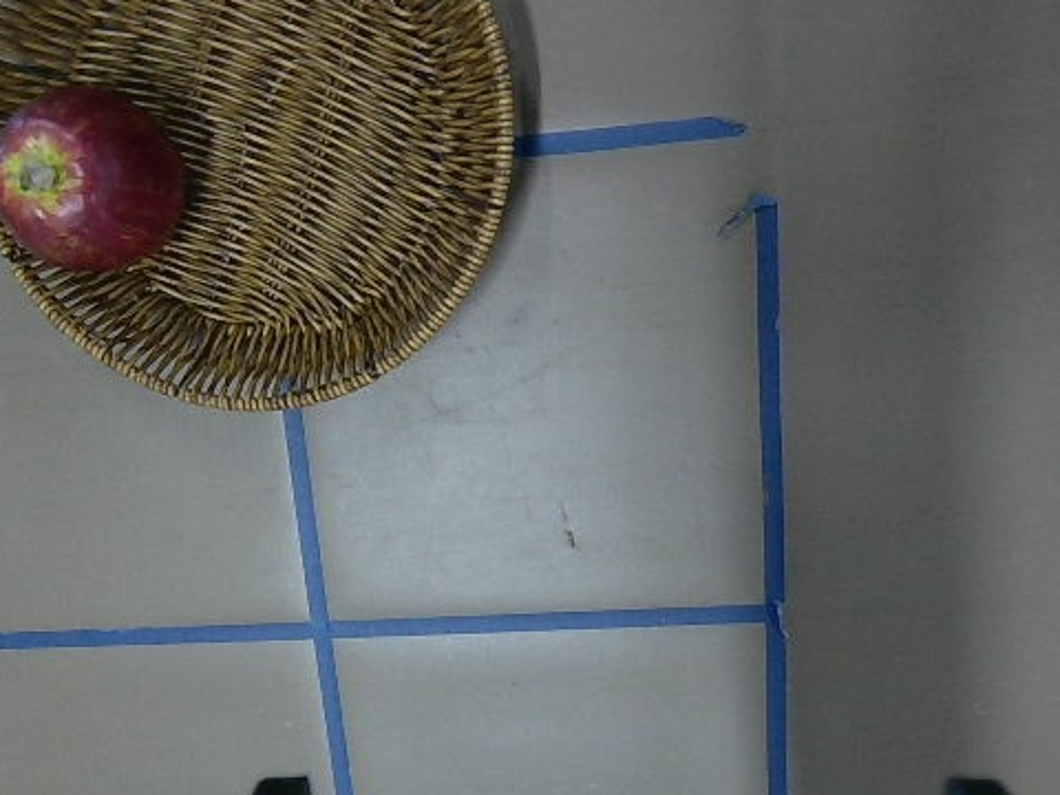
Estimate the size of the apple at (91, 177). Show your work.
True span ≈ 7.8 cm
Edge pixels: (12, 233), (162, 128)
Span in pixels = √((162 - 12)² + (233 - 128)²) = 183 px
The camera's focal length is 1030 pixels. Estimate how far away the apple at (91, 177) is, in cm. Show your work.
Distance from the camera = focal length × true span / span in pixels = 1030 × 7.8 / 183 = 43.9 cm
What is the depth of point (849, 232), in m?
0.469
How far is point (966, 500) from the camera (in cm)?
49.4
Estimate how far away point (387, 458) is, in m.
0.519
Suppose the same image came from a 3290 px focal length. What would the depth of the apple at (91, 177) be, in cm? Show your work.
Distance from the camera = focal length × true span / span in pixels = 3290 × 7.8 / 183 = 140.2 cm
